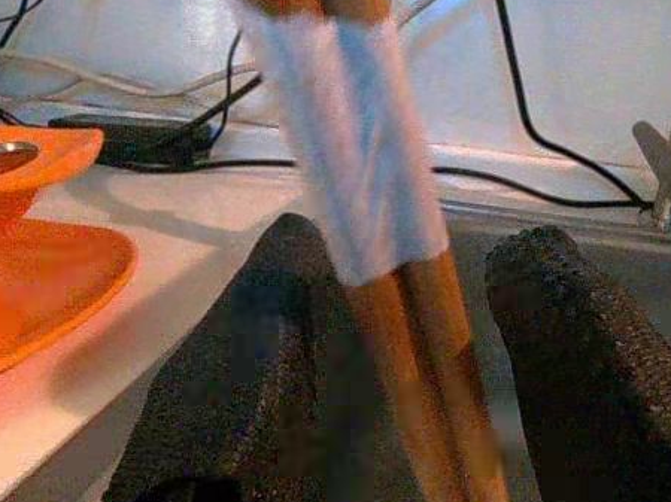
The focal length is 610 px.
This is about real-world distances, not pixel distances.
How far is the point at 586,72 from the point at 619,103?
0.126 ft

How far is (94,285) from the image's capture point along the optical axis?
251 mm

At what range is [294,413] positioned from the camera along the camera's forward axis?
0.235 feet

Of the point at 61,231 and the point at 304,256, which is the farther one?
the point at 61,231

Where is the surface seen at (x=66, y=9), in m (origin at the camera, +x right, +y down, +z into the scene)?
(-0.257, -0.231, 0.569)

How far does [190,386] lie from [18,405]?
15.9 centimetres

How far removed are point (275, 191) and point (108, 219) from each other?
0.139 m

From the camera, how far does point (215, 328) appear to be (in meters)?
0.075

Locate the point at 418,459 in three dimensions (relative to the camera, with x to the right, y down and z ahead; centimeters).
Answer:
(1.3, 3.3, 9.5)

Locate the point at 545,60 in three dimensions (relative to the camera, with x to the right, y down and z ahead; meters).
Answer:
(0.175, -0.159, 0.477)

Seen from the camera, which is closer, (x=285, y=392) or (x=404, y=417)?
(x=285, y=392)

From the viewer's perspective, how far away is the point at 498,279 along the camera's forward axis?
0.321ft

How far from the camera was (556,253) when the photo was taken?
0.286ft

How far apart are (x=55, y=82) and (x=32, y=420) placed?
0.490m

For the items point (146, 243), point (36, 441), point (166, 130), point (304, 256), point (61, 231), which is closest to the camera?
point (304, 256)

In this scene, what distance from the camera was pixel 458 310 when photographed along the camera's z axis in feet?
0.265

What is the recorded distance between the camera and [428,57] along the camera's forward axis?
1.636 ft

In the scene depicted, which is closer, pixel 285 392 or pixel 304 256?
pixel 285 392

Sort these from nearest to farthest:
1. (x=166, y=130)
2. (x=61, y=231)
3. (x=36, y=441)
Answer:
1. (x=36, y=441)
2. (x=61, y=231)
3. (x=166, y=130)

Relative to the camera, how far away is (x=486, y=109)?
1.658 feet

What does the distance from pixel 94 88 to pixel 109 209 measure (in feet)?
0.760

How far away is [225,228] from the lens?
39.2 centimetres

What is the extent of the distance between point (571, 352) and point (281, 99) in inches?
1.81
